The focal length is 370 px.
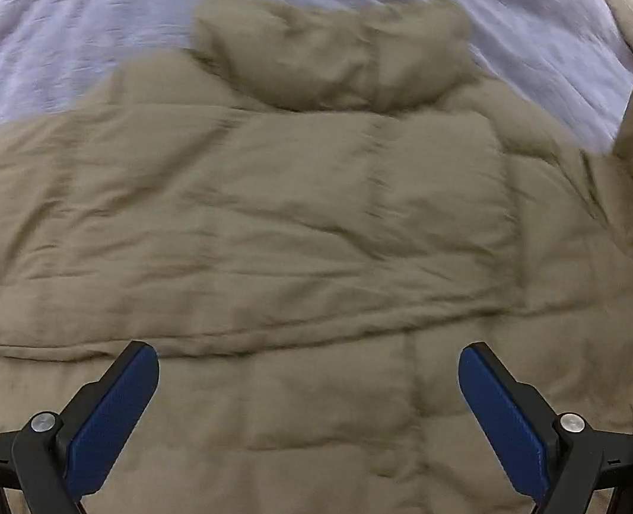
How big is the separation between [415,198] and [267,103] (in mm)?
127

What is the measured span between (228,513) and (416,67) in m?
0.31

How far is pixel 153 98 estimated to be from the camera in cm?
21.8

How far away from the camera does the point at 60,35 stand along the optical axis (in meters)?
0.29

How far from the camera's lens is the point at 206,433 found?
15.8cm

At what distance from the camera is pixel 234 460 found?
15.3cm

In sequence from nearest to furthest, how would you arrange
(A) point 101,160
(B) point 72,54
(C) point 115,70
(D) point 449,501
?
(D) point 449,501 < (A) point 101,160 < (C) point 115,70 < (B) point 72,54

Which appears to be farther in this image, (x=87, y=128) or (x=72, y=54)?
(x=72, y=54)

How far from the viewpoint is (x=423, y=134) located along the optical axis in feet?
0.74

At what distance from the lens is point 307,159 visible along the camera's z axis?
207mm

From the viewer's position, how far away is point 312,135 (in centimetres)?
21.9

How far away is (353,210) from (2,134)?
10.19 inches

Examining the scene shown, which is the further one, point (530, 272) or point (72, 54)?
point (72, 54)

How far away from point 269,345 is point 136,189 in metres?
0.12

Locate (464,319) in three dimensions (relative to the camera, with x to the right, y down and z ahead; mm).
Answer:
(86, 37, 199)

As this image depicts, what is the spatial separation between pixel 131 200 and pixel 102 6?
1.111 feet

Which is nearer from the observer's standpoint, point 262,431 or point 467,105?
point 262,431

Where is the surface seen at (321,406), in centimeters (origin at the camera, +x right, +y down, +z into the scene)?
(0.3, 7.5, 17.1)

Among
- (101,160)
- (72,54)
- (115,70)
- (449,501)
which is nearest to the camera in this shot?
(449,501)

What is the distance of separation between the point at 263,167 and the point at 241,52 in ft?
0.34

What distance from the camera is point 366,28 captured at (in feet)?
0.81

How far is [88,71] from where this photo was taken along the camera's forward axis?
267 mm

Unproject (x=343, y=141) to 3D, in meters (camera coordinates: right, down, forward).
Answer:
(0.017, -0.073, 0.220)
